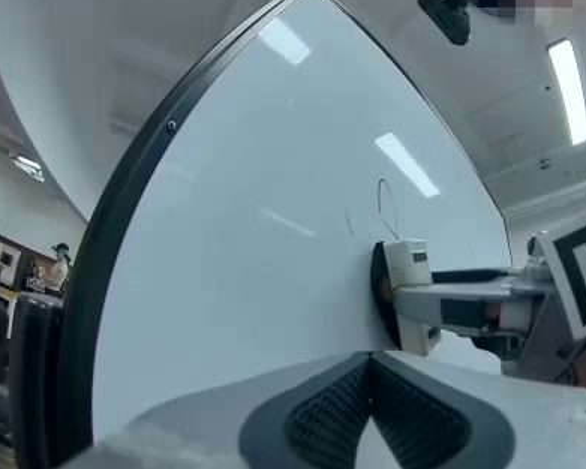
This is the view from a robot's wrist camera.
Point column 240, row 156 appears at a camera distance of 16.0 centimetres.
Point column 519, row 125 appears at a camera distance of 149.0 centimetres.
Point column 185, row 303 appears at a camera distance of 12.1 centimetres.
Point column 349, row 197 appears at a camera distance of 20.9 centimetres.
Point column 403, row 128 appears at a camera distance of 32.4 centimetres.
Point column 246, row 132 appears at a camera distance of 16.7 centimetres.
